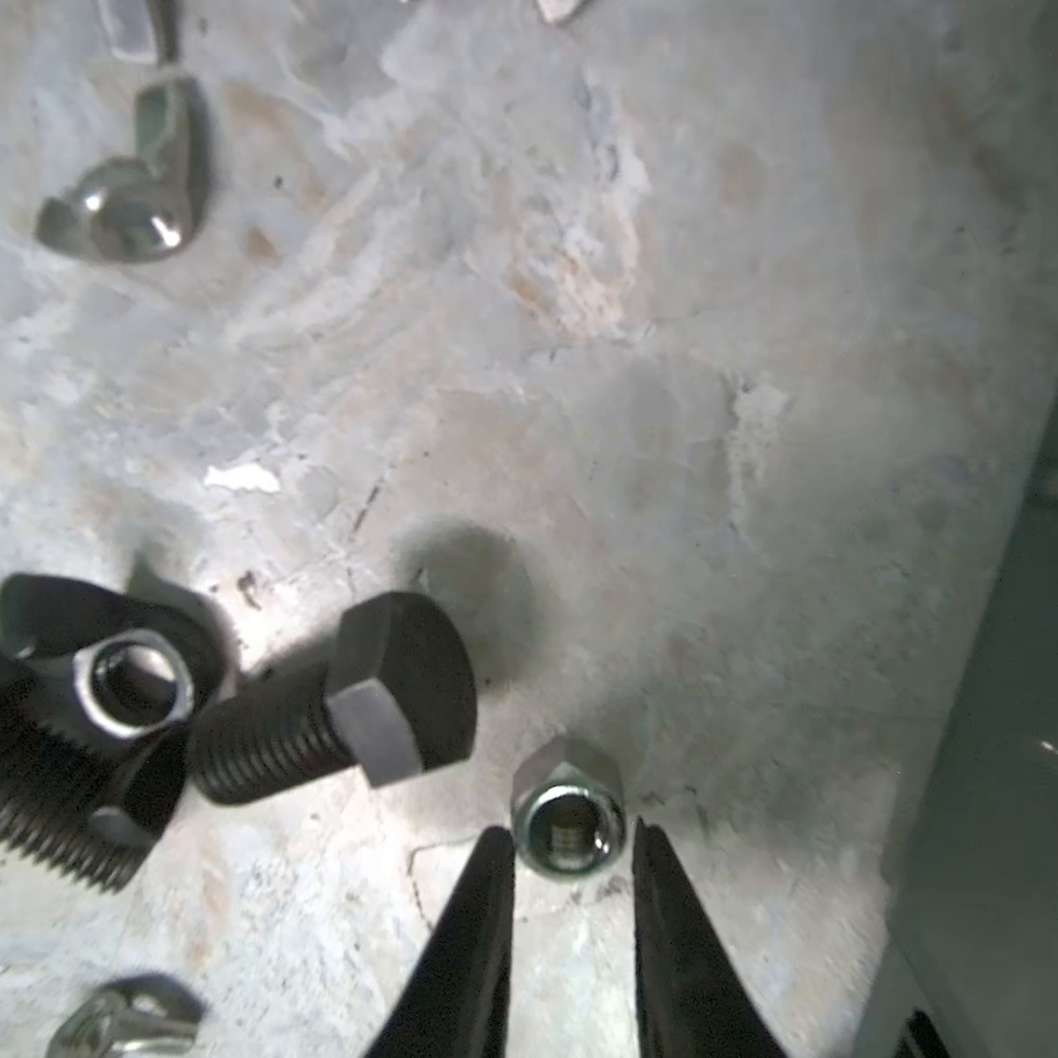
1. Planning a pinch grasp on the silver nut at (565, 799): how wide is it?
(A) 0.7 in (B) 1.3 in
A
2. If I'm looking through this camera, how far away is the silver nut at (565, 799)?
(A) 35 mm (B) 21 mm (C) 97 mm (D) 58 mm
C
